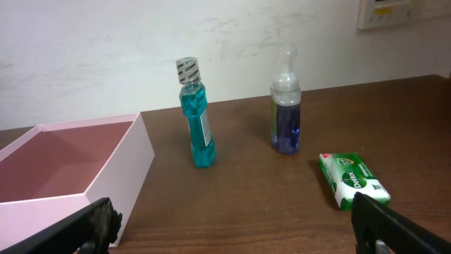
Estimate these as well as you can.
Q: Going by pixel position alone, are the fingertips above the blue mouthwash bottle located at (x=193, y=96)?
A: No.
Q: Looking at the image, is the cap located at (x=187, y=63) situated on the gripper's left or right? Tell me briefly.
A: Left, that's it.
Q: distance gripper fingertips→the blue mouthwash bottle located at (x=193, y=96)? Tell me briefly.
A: Around 0.248 m, I'd say.
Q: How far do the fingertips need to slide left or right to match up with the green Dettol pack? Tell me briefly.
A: Something like 0.159 m to the right.
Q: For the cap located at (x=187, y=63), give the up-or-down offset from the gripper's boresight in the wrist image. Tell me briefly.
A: Move 0.018 m up.
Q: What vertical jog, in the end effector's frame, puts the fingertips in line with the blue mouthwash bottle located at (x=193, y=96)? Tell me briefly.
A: The gripper should go 0.025 m down.
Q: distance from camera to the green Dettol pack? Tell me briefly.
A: 0.288 m or so.
